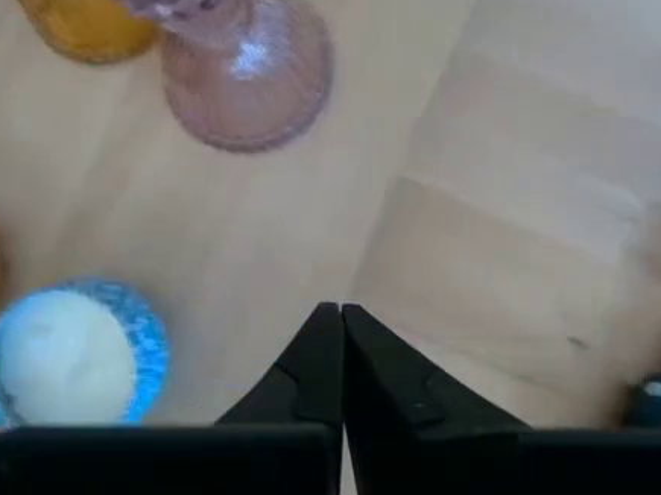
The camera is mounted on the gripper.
Relative to the camera, the pink holder at 246,55 sits at a depth of 0.19 metres.
In terms of distance to the camera, between the spot at pixel 221,431 and the spot at pixel 111,365 the larger belongs to the spot at pixel 111,365.
Checking the spot at pixel 28,313 against the spot at pixel 157,419, the one with less depth is the spot at pixel 28,313.
The photo places the spot at pixel 467,258 at a depth of 0.34 metres.
The spot at pixel 566,111 appears at a camera distance of 0.34 metres.
The z-distance from the camera to the spot at pixel 91,260 is 0.20 metres.
